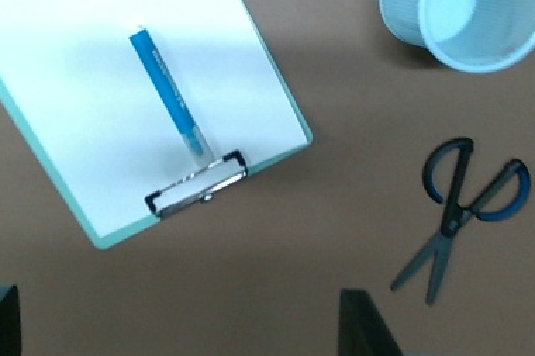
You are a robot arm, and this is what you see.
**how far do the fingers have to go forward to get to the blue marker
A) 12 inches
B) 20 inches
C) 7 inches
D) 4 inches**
A

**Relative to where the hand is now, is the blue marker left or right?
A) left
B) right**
A

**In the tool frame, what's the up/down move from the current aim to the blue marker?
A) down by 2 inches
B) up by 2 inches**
B

